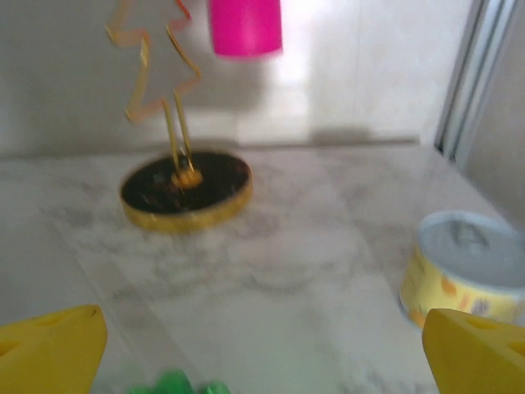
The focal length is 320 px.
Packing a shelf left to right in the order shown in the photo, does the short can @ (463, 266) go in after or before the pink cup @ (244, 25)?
after

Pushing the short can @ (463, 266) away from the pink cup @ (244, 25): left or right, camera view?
right

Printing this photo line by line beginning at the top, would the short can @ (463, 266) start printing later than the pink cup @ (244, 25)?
yes

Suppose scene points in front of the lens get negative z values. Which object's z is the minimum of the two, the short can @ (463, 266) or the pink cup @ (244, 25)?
the pink cup

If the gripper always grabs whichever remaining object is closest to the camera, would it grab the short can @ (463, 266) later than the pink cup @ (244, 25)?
no

